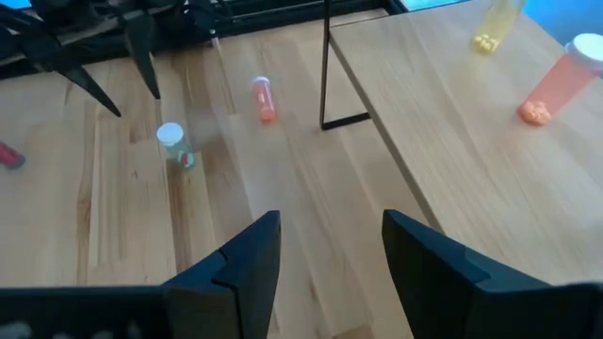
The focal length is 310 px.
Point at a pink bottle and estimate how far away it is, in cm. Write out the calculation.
Pixel: (577, 70)
Edges: (553, 68), (577, 93)
Span in pixels = sqrt((577 - 553)**2 + (93 - 68)**2) = 35 px
Real span ~ 2.3 cm
Distance from the camera = focal length * real span / span in pixels = 310 * 2.3 / 35 = 20.4 cm
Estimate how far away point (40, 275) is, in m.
0.309
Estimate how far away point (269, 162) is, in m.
0.382
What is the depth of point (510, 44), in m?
0.278
